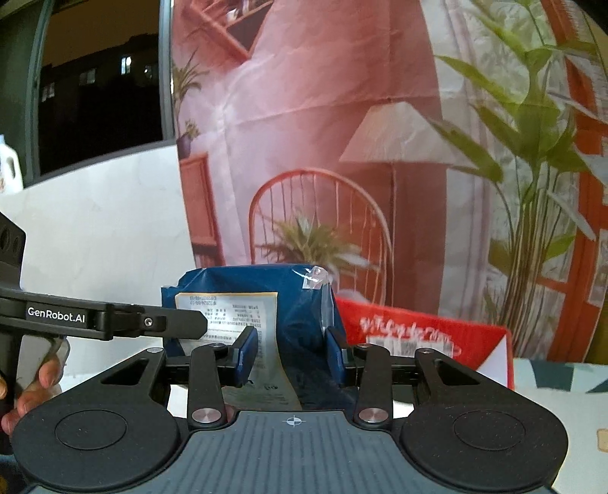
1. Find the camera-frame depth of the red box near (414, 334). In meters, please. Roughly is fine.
It's about 0.37 meters away.
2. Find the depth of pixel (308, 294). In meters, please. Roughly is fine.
It's about 0.13 meters away.
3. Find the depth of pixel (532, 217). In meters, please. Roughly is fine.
It's about 0.40 meters away.
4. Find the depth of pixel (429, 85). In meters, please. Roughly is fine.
It's about 0.44 meters away.
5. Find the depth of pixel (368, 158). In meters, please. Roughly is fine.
It's about 0.57 meters away.
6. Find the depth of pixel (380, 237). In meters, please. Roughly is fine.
It's about 0.61 meters away.
